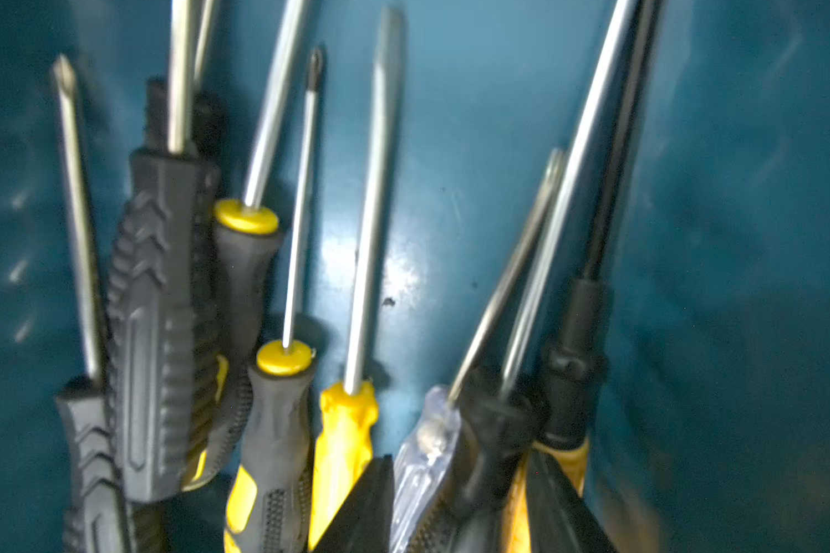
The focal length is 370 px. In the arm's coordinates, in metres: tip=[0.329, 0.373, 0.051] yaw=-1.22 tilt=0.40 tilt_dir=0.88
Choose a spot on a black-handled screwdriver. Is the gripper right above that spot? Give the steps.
Black-handled screwdriver: at (476, 492)
Going straight down, the gripper lands at: (462, 463)
Gap right in the image ≈ 0.005 m
Gap up in the image ≈ -0.007 m
Image right, in the arm's axes = (cos(yaw), sin(yaw)) = (cos(-1.22), sin(-1.22)) = (0.344, -0.939)
Image up, in the arm's axes = (-sin(yaw), cos(yaw)) = (0.939, 0.344)
Move = gap right × image right + gap up × image up = 0.005 × (0.344, -0.939) + (-0.007) × (0.939, 0.344) = (-0.005, -0.007) m
Target = tip + move = (0.329, 0.373) + (-0.005, -0.007) = (0.324, 0.366) m
Length of the move = √((-0.005)² + (-0.007)²) = 0.009 m
Lined up (within 0.02 m)? 0.009 < 0.02, so yes
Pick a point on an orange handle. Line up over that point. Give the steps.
Orange handle: at (514, 543)
Going straight down, the gripper lands at: (462, 463)
Gap right in the image ≈ 0.015 m
Gap up in the image ≈ -0.024 m
Image right, in the arm's axes = (cos(yaw), sin(yaw)) = (cos(-1.22), sin(-1.22)) = (0.344, -0.939)
Image up, in the arm's axes = (-sin(yaw), cos(yaw)) = (0.939, 0.344)
Move = gap right × image right + gap up × image up = 0.015 × (0.344, -0.939) + (-0.024) × (0.939, 0.344) = (-0.017, -0.022) m
Target = tip + move = (0.329, 0.373) + (-0.017, -0.022) = (0.312, 0.351) m
Length of the move = √((-0.017)² + (-0.022)²) = 0.028 m
Lined up before the move (within 0.02 m)? 0.028 ≥ 0.02, so no
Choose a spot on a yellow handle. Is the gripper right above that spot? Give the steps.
Yellow handle: at (343, 445)
Going straight down, the gripper lands at: (462, 463)
Gap right in the image ≈ -0.037 m
Gap up in the image ≈ -0.003 m
Image right, in the arm's axes = (cos(yaw), sin(yaw)) = (cos(-1.22), sin(-1.22)) = (0.344, -0.939)
Image up, in the arm's axes = (-sin(yaw), cos(yaw)) = (0.939, 0.344)
Move = gap right × image right + gap up × image up = -0.037 × (0.344, -0.939) + (-0.003) × (0.939, 0.344) = (-0.016, 0.034) m
Target = tip + move = (0.329, 0.373) + (-0.016, 0.034) = (0.313, 0.407) m
Length of the move = √((-0.016)² + 0.034²) = 0.038 m
Lined up (within 0.02 m)? 0.038 ≥ 0.02, so no
